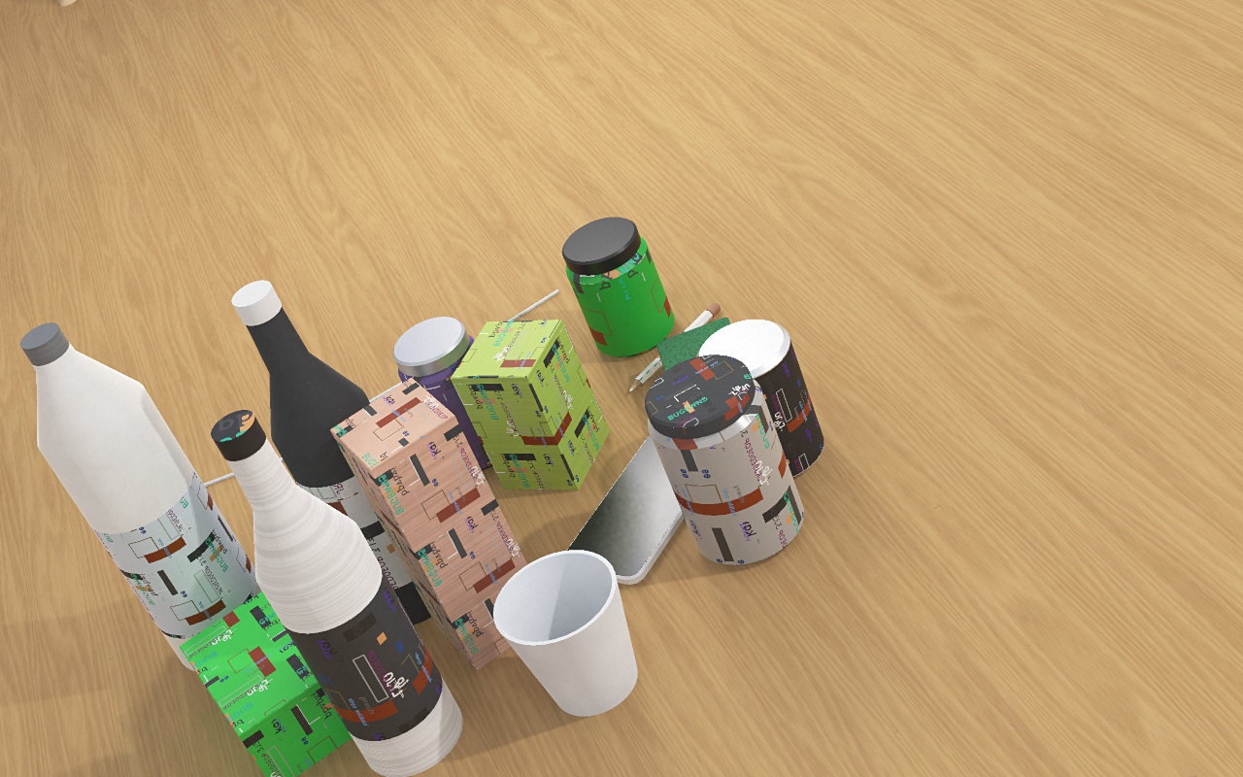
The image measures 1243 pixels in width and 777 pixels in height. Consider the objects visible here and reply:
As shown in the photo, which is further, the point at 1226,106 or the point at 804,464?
the point at 1226,106

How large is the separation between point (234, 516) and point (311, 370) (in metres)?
0.351

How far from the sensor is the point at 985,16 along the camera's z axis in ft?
6.159

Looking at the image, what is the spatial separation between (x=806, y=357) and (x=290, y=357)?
451 millimetres

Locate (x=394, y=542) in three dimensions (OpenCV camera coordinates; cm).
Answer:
(-16.6, 11.3, 134.1)

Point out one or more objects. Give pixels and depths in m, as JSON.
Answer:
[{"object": "bottle", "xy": [136, 489], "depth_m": 1.349}]

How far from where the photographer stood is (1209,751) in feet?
3.592

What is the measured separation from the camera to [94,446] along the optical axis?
132.1 cm

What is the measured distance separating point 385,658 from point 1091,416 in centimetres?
54.7

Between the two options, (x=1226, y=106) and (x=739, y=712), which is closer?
(x=739, y=712)

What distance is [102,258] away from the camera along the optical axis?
6.900ft

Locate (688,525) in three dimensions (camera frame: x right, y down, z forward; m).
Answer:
(0.050, 0.102, 1.363)

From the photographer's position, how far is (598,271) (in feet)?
5.088

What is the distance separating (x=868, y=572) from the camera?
1305mm

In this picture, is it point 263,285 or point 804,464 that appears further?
point 804,464

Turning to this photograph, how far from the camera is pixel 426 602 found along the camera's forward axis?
138.1cm

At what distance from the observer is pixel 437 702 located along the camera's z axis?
1285 millimetres

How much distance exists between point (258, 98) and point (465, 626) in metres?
1.174
